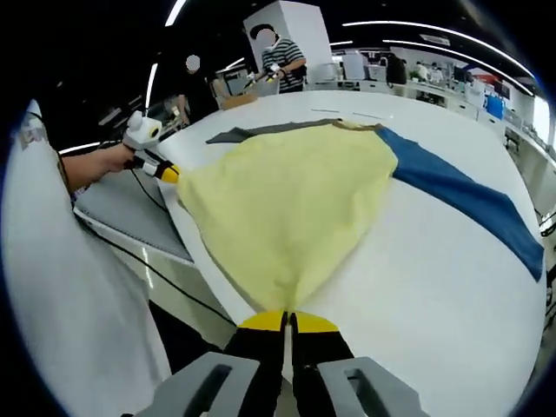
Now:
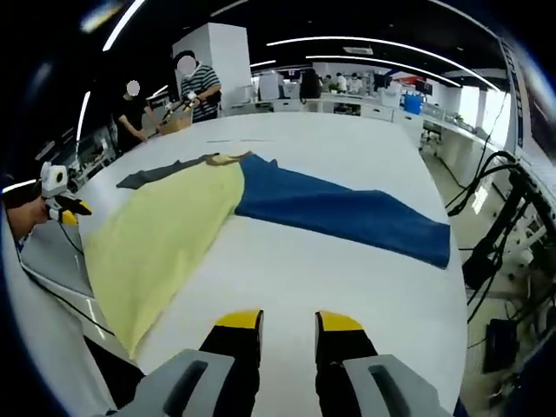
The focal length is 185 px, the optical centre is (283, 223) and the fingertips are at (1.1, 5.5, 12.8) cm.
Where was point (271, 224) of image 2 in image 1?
[431, 197]
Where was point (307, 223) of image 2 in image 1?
[461, 206]
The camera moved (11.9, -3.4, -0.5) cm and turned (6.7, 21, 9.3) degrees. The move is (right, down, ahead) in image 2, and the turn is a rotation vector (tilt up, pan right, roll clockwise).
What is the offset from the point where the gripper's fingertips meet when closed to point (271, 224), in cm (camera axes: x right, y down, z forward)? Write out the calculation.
In image 1: (431, 197)
Lens distortion: too large to triangulate
Depth ≈ 22.4 cm
Right of the camera = (x - centre x) × depth / focal length = (271 - 283) × 22.4 / 185 = -1.5 cm
Down from the camera = (y - centre y) × depth / focal length = (224 - 223) × 22.4 / 185 = 0.1 cm
Offset = (right, down, depth) - fingertips = (-1.5, 0.1, 22.4) - (1.1, 5.5, 12.8) = (-2.6, -5.4, 9.6) cm
Would the fingertips close on that exact spot? no
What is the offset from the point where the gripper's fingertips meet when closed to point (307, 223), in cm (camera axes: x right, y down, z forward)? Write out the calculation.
In image 1: (461, 206)
Lens distortion: too large to triangulate
Depth ≈ 21.9 cm
Right of the camera = (x - centre x) × depth / focal length = (307 - 283) × 21.9 / 185 = 2.8 cm
Down from the camera = (y - centre y) × depth / focal length = (223 - 223) × 21.9 / 185 = 0.0 cm
Offset = (right, down, depth) - fingertips = (2.8, 0.0, 21.9) - (1.1, 5.5, 12.8) = (1.7, -5.5, 9.1) cm
Would the fingertips close on that exact spot? no
